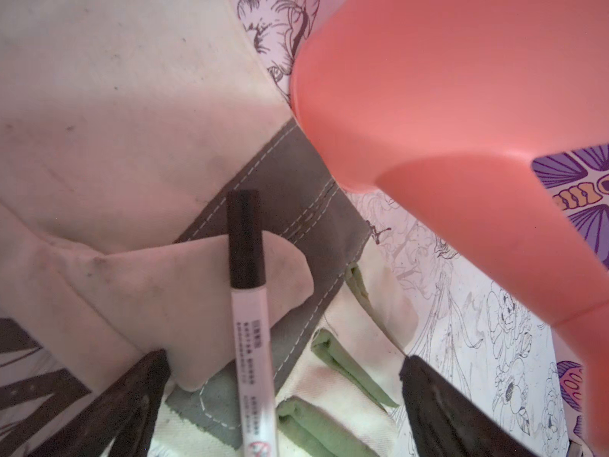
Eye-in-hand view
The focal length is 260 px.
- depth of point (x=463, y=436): 7 cm
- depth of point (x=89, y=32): 8 cm
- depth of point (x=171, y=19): 10 cm
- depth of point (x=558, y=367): 45 cm
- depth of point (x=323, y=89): 12 cm
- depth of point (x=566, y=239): 9 cm
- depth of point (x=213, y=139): 10 cm
